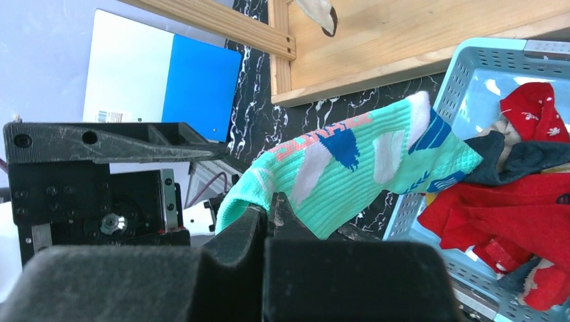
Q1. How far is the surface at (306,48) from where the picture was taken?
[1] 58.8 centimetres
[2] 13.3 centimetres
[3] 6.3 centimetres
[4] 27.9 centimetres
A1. 1

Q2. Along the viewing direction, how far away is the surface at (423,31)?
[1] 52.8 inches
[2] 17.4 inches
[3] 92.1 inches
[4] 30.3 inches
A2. 2

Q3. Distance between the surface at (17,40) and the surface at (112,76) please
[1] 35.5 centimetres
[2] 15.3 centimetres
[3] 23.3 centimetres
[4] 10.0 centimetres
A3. 2

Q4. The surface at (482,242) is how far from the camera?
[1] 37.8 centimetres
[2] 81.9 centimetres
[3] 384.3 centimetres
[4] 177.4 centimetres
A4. 1

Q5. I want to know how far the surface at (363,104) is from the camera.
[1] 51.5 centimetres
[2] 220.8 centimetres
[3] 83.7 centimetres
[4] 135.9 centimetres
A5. 1

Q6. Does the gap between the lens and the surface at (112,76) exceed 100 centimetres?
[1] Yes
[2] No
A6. 2

